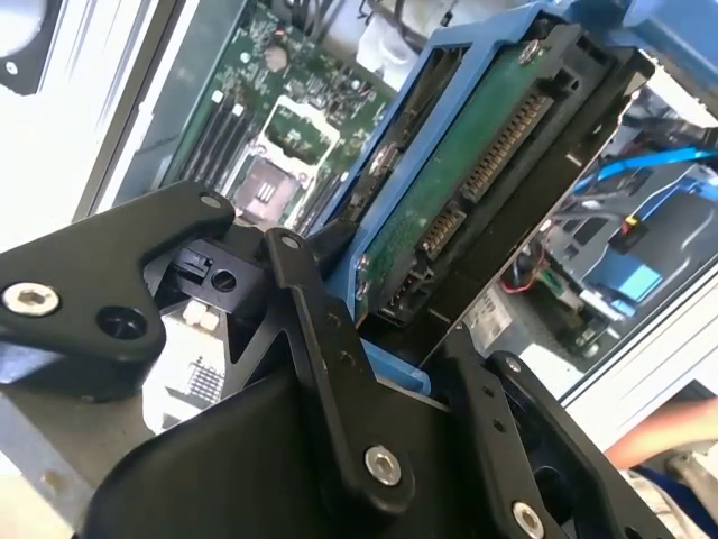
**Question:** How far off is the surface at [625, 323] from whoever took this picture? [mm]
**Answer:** 375 mm.

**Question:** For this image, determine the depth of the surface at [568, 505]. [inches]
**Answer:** 3.7 in.

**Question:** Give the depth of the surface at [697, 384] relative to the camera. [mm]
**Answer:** 821 mm.

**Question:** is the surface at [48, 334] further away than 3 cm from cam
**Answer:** Yes.

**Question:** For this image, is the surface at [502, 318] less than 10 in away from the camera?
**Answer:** No.

